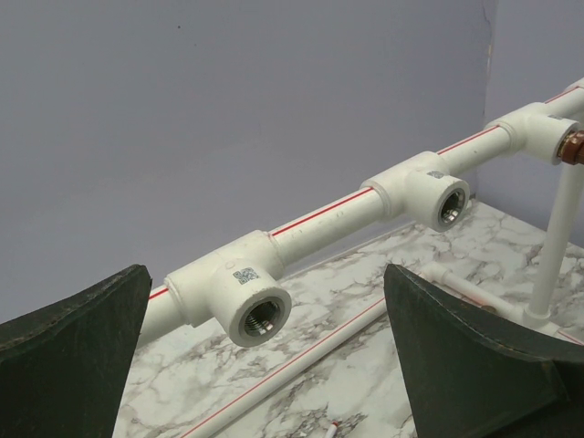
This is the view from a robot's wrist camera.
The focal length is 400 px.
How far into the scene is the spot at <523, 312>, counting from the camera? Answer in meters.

0.638 meters

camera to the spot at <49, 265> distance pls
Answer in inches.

23.5 inches

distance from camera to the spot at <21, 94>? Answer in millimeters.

487 millimeters

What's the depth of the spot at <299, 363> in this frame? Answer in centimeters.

60.5 centimeters

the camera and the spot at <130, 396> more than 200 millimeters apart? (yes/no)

Yes

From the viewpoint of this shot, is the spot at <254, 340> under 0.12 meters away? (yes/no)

No

